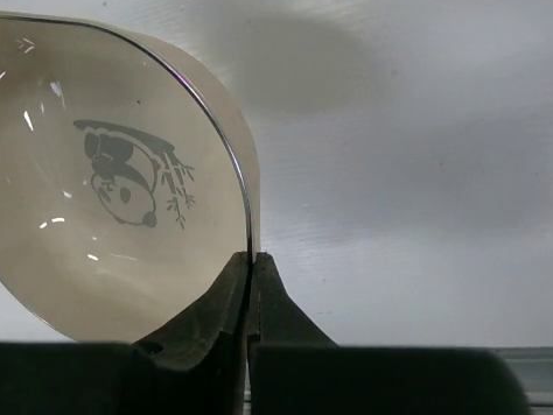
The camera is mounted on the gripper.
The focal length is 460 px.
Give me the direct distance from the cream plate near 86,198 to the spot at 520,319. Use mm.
278 mm
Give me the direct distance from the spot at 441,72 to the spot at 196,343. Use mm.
240 mm
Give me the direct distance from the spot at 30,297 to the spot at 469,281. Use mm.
260 mm
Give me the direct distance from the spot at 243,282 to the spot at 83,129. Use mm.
112 mm
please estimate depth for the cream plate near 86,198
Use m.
0.206 m
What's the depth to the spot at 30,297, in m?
0.209 m
